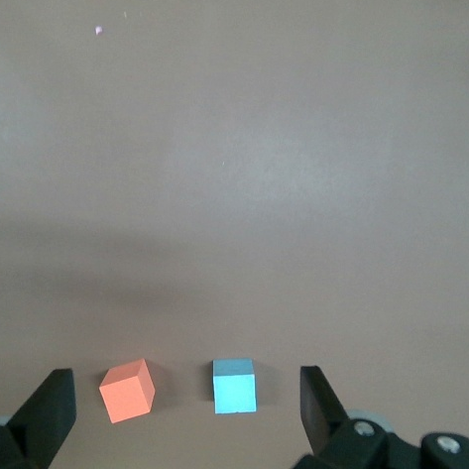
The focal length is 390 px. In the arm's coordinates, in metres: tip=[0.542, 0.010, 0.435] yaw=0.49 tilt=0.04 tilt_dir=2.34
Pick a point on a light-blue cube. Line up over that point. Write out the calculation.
Light-blue cube: pixel (234, 374)
Going straight down, the gripper lands at: (207, 248)
Offset right in the image ≈ 0.039 m
Offset up in the image ≈ -0.183 m
Image right, in the arm's axes = (cos(yaw), sin(yaw)) = (cos(0.49), sin(0.49)) = (0.882, 0.471)
Image up, in the arm's axes = (-sin(yaw), cos(yaw)) = (-0.471, 0.882)
Move = offset right × image right + offset up × image up = 0.039 × (0.882, 0.471) + (-0.183) × (-0.471, 0.882) = (0.121, -0.143) m
Target = tip + move = (0.542, 0.010) + (0.121, -0.143) = (0.663, -0.133) m
Distance to move = √(0.121² + (-0.143)²) = 0.187 m
Already lined up (within 0.02 m)? 0.187 ≥ 0.02, so no
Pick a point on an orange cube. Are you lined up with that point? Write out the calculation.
Orange cube: pixel (126, 389)
Going straight down, the gripper lands at: (207, 248)
Offset right in the image ≈ -0.119 m
Offset up in the image ≈ -0.198 m
Image right, in the arm's axes = (cos(yaw), sin(yaw)) = (cos(0.49), sin(0.49)) = (0.882, 0.471)
Image up, in the arm's axes = (-sin(yaw), cos(yaw)) = (-0.471, 0.882)
Move = offset right × image right + offset up × image up = -0.119 × (0.882, 0.471) + (-0.198) × (-0.471, 0.882) = (-0.012, -0.231) m
Target = tip + move = (0.542, 0.010) + (-0.012, -0.231) = (0.530, -0.221) m
Distance to move = √((-0.012)² + (-0.231)²) = 0.231 m
Lined up (within 0.02 m)? 0.231 ≥ 0.02, so no
